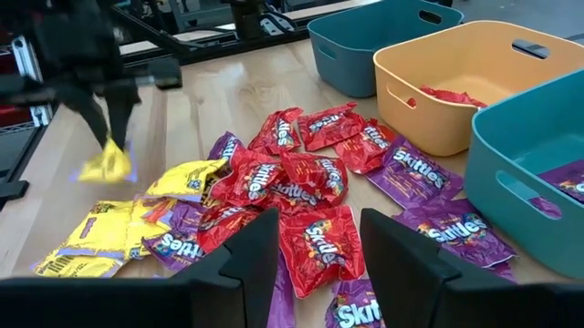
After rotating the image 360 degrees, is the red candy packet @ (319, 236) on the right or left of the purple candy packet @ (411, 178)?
left
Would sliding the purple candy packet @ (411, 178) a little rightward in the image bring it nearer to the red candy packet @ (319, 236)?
no
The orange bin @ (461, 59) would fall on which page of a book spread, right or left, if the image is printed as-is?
right
